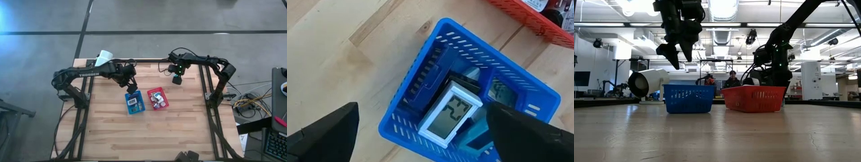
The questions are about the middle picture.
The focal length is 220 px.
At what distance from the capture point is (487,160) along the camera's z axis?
25.9 centimetres

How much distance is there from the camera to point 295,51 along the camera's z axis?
19.8 centimetres

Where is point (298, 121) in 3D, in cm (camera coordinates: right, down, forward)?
(-13.6, 4.2, 21.0)

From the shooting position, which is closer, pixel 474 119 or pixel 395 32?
pixel 395 32

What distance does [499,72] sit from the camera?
235 mm

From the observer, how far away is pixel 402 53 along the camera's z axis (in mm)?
233

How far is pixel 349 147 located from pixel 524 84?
0.200m

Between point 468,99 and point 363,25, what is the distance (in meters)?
0.127

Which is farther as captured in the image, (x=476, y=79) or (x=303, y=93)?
(x=476, y=79)

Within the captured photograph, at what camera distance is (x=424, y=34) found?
238mm

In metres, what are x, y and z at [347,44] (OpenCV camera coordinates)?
(-0.084, -0.037, 0.213)

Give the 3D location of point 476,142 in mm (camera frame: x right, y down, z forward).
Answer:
(51, 69, 255)

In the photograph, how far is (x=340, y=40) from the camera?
0.210 m

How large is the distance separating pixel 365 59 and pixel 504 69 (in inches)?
5.54

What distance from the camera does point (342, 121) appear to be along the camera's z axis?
8.1cm

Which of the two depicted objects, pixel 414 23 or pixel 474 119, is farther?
pixel 474 119

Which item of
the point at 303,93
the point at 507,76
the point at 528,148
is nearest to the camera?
the point at 528,148

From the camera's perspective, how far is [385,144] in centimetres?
24.6

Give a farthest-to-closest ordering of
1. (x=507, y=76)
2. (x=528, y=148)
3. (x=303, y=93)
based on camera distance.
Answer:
1. (x=507, y=76)
2. (x=303, y=93)
3. (x=528, y=148)

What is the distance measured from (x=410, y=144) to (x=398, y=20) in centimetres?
12.4

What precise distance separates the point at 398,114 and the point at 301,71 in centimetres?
10.8

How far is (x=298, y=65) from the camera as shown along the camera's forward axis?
201mm

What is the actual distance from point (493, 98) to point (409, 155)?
0.116 m
